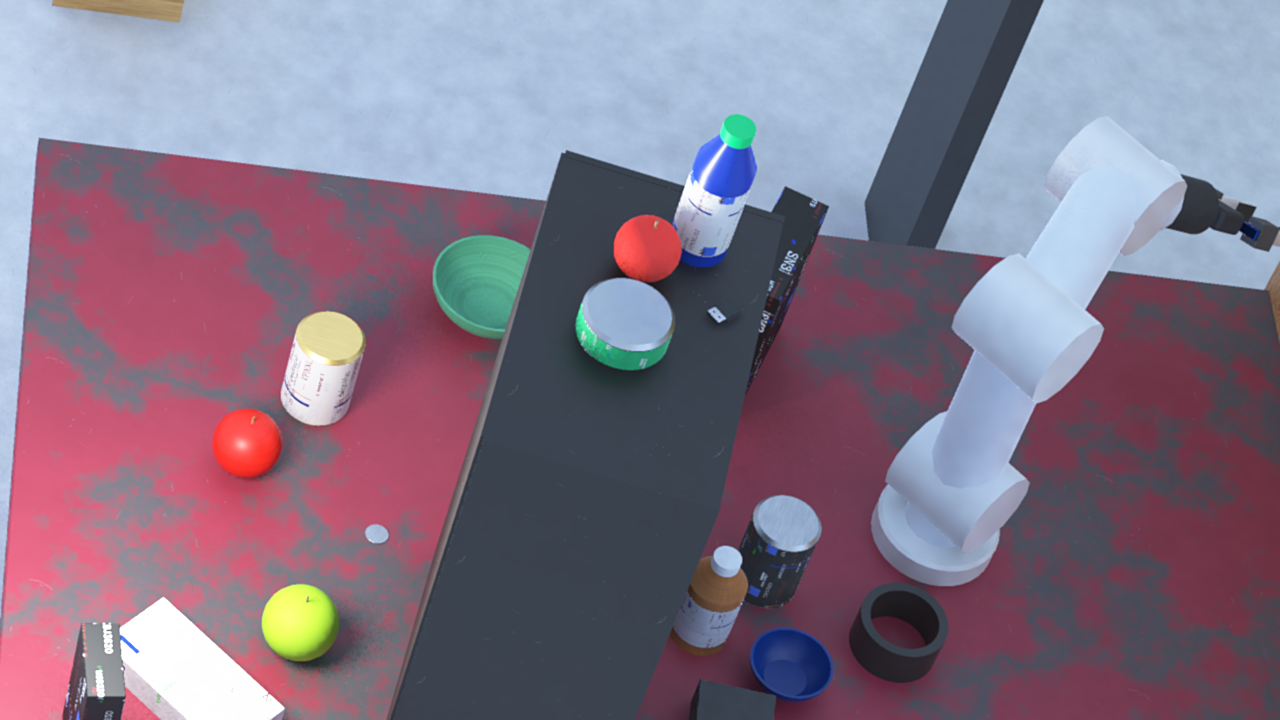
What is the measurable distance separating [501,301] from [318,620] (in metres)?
0.554

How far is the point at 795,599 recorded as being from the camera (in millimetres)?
4024

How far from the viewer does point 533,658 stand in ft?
11.377

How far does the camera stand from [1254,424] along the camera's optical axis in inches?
171.14

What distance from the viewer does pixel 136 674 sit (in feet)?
12.227

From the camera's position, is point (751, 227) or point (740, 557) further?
point (740, 557)

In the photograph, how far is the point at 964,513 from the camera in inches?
157.15

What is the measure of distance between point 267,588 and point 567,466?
2.306ft

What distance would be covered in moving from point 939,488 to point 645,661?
659 mm

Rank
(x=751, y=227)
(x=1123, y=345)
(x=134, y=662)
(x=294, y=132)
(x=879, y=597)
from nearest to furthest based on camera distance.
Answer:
(x=751, y=227)
(x=134, y=662)
(x=879, y=597)
(x=1123, y=345)
(x=294, y=132)

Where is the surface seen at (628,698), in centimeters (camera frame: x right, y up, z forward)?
(-1.1, -31.3, 348.5)

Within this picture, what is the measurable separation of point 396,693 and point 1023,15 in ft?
5.116

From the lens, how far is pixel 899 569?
13.372 feet

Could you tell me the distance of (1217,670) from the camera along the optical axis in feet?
13.441

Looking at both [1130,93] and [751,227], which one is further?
[1130,93]

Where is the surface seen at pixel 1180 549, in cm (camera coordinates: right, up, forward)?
(60.2, -21.1, 419.7)

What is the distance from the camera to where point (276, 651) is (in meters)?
3.795
